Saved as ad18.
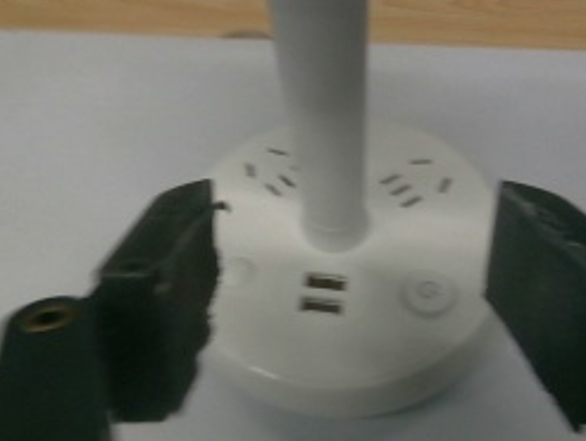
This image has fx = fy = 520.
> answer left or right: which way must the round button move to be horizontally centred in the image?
left
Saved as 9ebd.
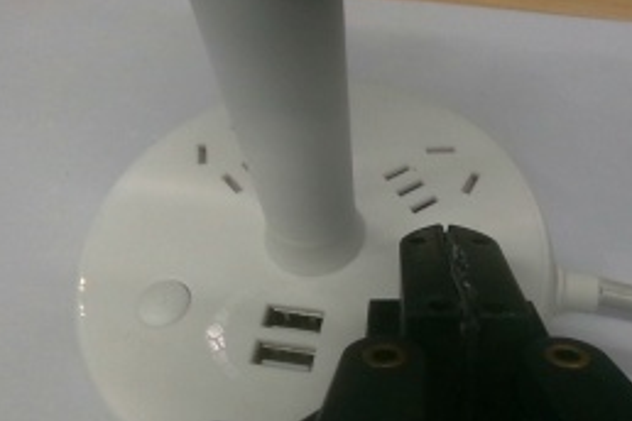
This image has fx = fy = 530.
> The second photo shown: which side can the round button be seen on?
left
